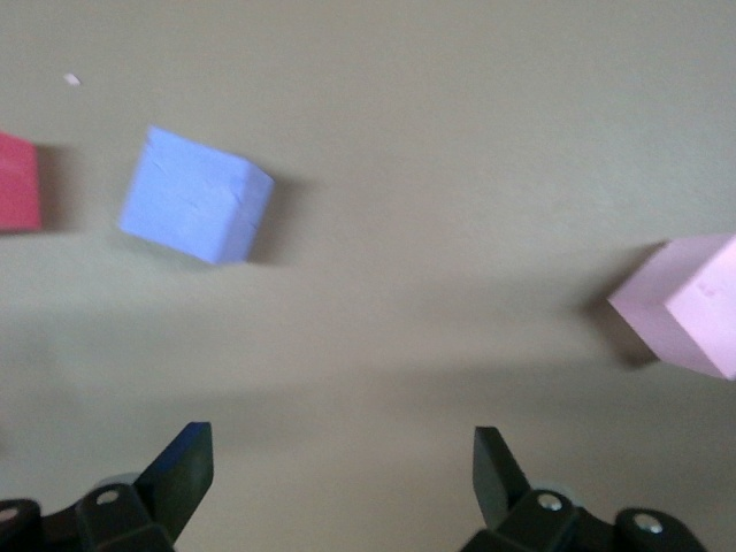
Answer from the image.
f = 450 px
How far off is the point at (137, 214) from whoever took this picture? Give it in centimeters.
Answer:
Maybe 25.2 cm.
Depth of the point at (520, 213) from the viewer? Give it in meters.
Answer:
About 0.312 m from the camera.
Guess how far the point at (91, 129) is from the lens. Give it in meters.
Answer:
0.307 m from the camera.
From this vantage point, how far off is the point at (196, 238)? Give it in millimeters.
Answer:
I'd estimate 253 mm.
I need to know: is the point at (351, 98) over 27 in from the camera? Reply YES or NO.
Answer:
NO.
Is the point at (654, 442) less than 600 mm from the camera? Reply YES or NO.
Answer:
YES.
